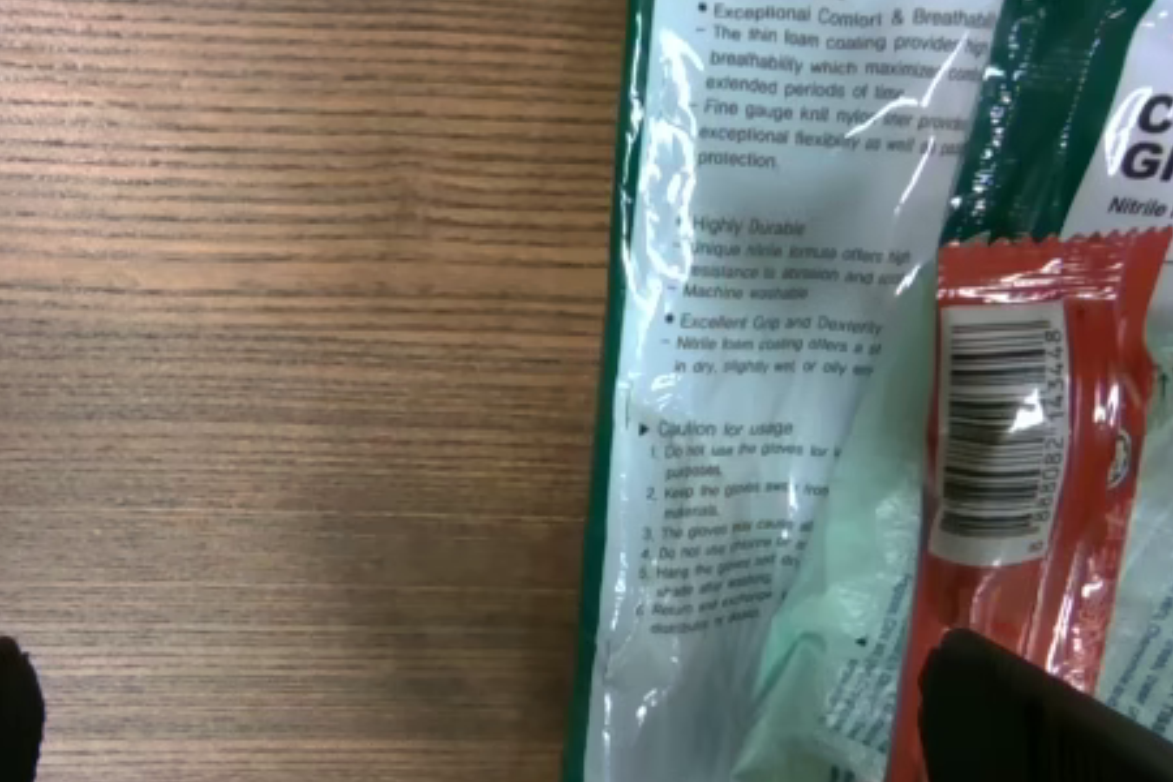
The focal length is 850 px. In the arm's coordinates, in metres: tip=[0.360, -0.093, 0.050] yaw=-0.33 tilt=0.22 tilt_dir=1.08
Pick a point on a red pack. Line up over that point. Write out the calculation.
Red pack: pixel (1043, 361)
Spot straight below the gripper: (467, 492)
Error right in the image ≈ 0.067 m
Error up in the image ≈ 0.036 m
Image right, in the arm's axes = (cos(yaw), sin(yaw)) = (cos(-0.33), sin(-0.33)) = (0.946, -0.324)
Image up, in the arm's axes = (-sin(yaw), cos(yaw)) = (0.324, 0.946)
Move = error right · image right + error up · image up = 0.067 · (0.946, -0.324) + 0.036 · (0.324, 0.946) = (0.075, 0.012) m
Target = tip + move = (0.360, -0.093) + (0.075, 0.012) = (0.435, -0.081) m
Distance to move = √(0.075² + 0.012²) = 0.076 m
Lined up before moving (within 0.02 m)? 0.076 ≥ 0.02, so no
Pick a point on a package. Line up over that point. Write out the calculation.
Package: pixel (806, 61)
Spot straight below the gripper: (467, 492)
Error right in the image ≈ 0.049 m
Error up in the image ≈ 0.073 m
Image right, in the arm's axes = (cos(yaw), sin(yaw)) = (cos(-0.33), sin(-0.33)) = (0.946, -0.324)
Image up, in the arm's axes = (-sin(yaw), cos(yaw)) = (0.324, 0.946)
Move = error right · image right + error up · image up = 0.049 · (0.946, -0.324) + 0.073 · (0.324, 0.946) = (0.070, 0.053) m
Target = tip + move = (0.360, -0.093) + (0.070, 0.053) = (0.430, -0.040) m
Distance to move = √(0.070² + 0.053²) = 0.088 m
Lined up before moving (within 0.02 m)? 0.088 ≥ 0.02, so no
